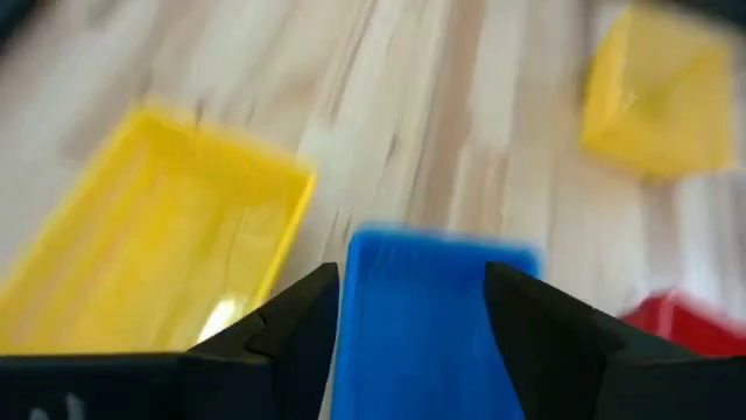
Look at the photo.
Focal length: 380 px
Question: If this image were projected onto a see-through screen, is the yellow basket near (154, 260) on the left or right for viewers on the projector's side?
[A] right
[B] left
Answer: [B]

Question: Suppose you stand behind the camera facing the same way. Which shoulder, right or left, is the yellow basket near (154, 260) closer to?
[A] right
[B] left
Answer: [B]

